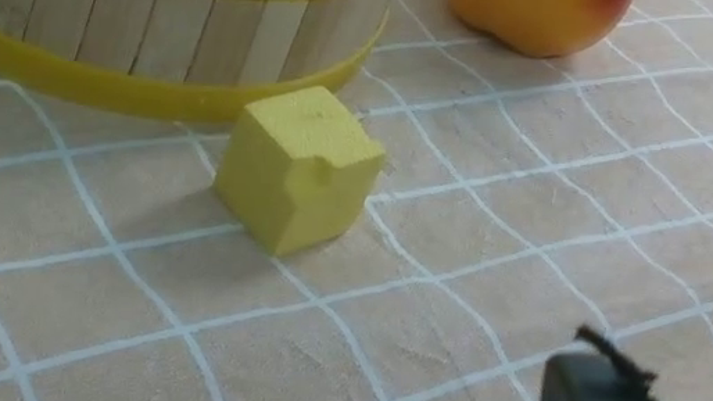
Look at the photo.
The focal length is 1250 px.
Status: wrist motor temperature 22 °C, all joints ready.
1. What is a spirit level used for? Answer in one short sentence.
A spirit level is used to check whether a surface is exactly horizontal or vertical.
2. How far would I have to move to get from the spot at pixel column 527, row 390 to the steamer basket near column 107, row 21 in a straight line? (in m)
0.172 m
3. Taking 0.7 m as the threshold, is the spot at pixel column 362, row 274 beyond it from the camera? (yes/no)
no
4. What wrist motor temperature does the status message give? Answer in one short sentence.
The wrist motor temperature is 22 °C.
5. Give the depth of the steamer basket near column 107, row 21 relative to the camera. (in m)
0.392 m
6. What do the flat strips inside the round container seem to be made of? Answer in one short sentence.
They seem to be made of wood or bamboo.
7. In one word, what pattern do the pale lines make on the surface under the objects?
Grid
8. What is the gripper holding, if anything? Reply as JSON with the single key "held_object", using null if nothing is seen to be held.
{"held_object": null}
